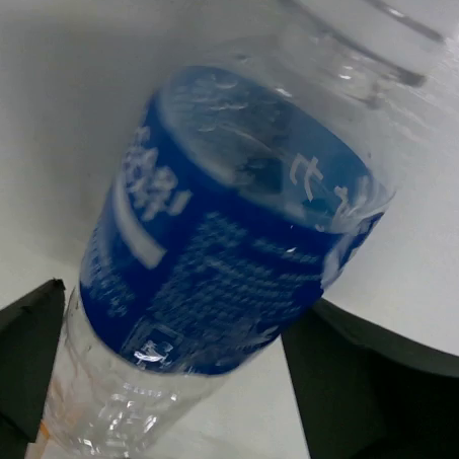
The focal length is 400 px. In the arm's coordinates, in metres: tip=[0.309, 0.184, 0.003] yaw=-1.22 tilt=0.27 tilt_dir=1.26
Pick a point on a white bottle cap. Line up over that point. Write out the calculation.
White bottle cap: at (400, 20)
Going straight down, the gripper lands at: (170, 286)
Gap right in the picture ≈ 0.055 m
Gap up in the picture ≈ 0.090 m
Picture right, in the arm's axes = (cos(yaw), sin(yaw)) = (cos(-1.22), sin(-1.22)) = (0.344, -0.939)
Picture up, in the arm's axes = (-sin(yaw), cos(yaw)) = (0.939, 0.344)
Move = gap right * picture right + gap up * picture up = 0.055 * (0.344, -0.939) + 0.090 * (0.939, 0.344) = (0.103, -0.021) m
New position = tip + move = (0.309, 0.184) + (0.103, -0.021) = (0.412, 0.163) m
Length of the move = sqrt(0.103^2 + (-0.021)^2) = 0.105 m
Lined up before the move (within 0.02 m)? 0.105 >= 0.02, so no
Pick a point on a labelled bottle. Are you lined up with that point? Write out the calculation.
Labelled bottle: at (212, 254)
Going straight down, the gripper lands at: (170, 286)
Gap right in the picture ≈ 0.018 m
Gap up in the picture ≈ 0.056 m
Picture right, in the arm's axes = (cos(yaw), sin(yaw)) = (cos(-1.22), sin(-1.22)) = (0.344, -0.939)
Picture up, in the arm's axes = (-sin(yaw), cos(yaw)) = (0.939, 0.344)
Move = gap right * picture right + gap up * picture up = 0.018 * (0.344, -0.939) + 0.056 * (0.939, 0.344) = (0.059, 0.002) m
New position = tip + move = (0.309, 0.184) + (0.059, 0.002) = (0.368, 0.186) m
Length of the move = sqrt(0.059^2 + 0.002^2) = 0.059 m
Lined up (within 0.02 m)? 0.059 >= 0.02, so no
